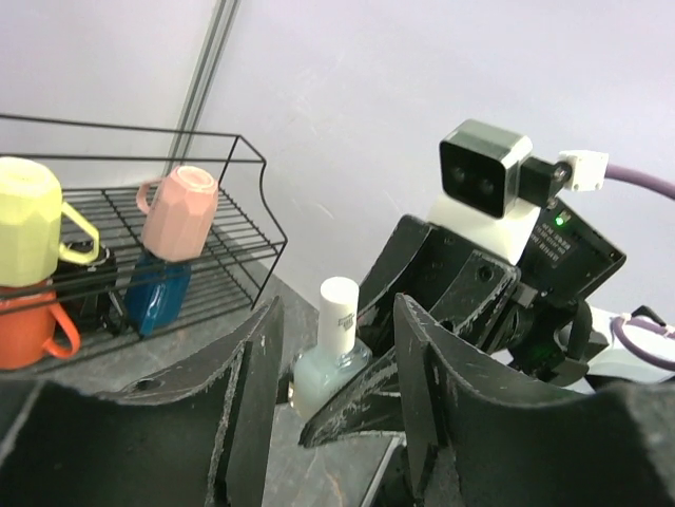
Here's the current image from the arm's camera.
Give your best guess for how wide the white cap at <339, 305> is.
0.6 inches
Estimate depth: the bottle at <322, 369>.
7.0 inches
